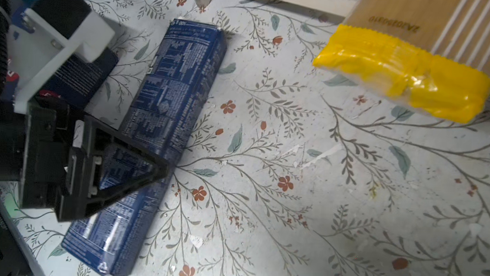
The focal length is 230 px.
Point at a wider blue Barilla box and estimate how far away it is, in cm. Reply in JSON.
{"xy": [104, 239], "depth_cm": 22.2}
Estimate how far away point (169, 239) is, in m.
0.232
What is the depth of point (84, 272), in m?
0.250
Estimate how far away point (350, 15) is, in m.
0.146
